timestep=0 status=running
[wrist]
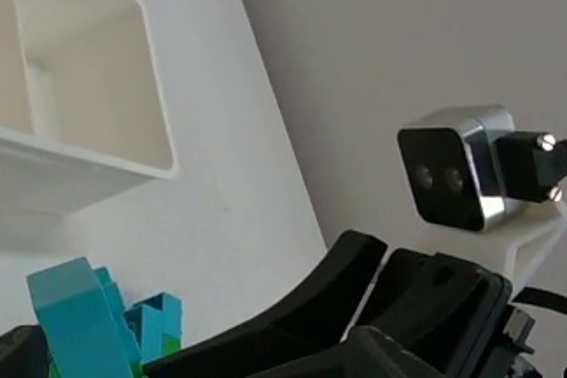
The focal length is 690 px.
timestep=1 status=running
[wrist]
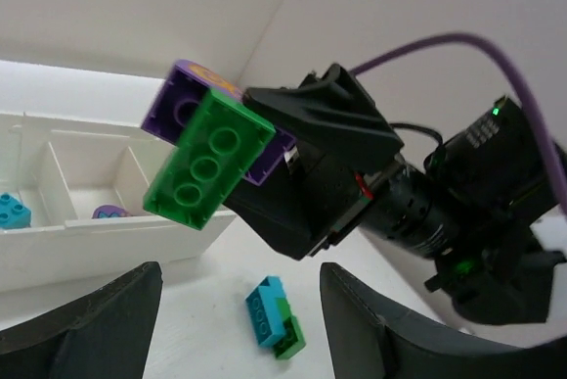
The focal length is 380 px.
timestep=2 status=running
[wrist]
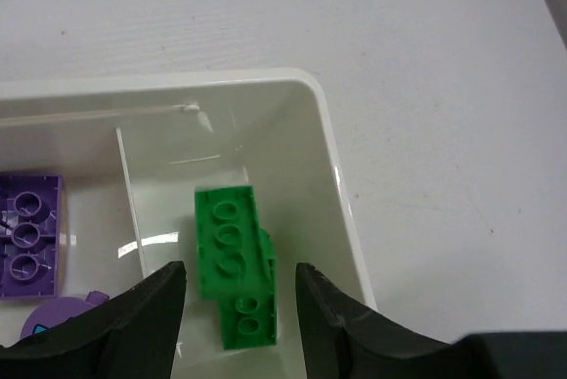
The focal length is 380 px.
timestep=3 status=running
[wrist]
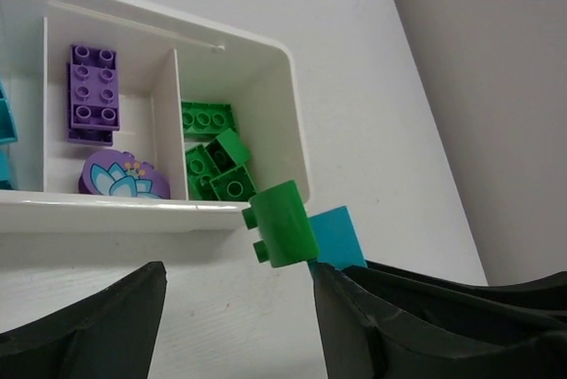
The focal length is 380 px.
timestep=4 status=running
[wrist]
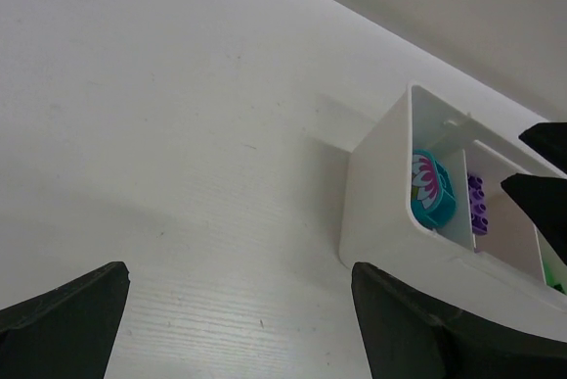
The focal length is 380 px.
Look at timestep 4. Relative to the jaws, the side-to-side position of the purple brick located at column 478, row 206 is 208 mm to the right.
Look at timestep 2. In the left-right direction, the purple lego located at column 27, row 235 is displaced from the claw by 112 mm to the left.
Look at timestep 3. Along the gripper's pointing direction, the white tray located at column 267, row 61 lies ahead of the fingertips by 223 mm.
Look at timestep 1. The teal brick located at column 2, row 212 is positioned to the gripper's left.
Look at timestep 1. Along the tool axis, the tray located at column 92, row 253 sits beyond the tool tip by 119 mm.
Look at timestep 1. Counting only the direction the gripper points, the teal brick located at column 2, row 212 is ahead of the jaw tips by 151 mm.
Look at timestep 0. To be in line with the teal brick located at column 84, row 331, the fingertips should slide 35 mm to the left.
